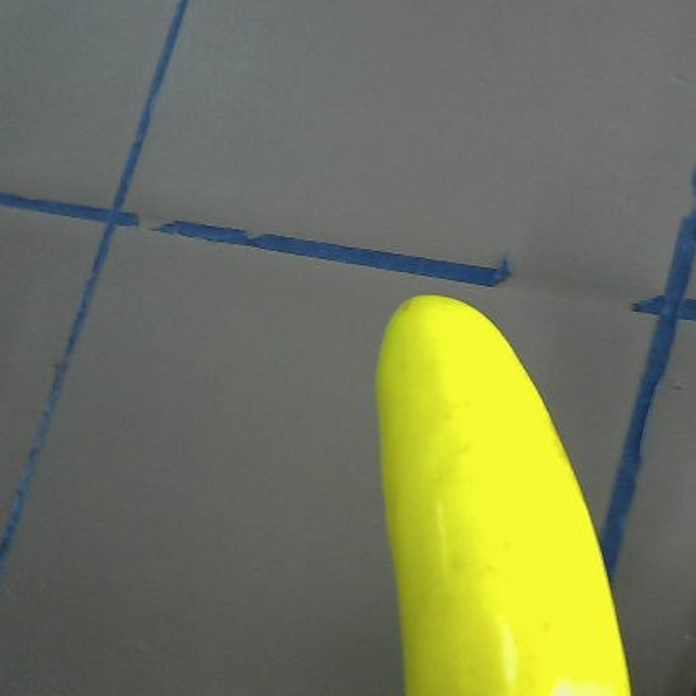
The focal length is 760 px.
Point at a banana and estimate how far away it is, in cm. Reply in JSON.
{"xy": [518, 680], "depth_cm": 11.0}
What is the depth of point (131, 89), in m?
0.571
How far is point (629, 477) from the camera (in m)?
0.359
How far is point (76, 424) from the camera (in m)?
0.522
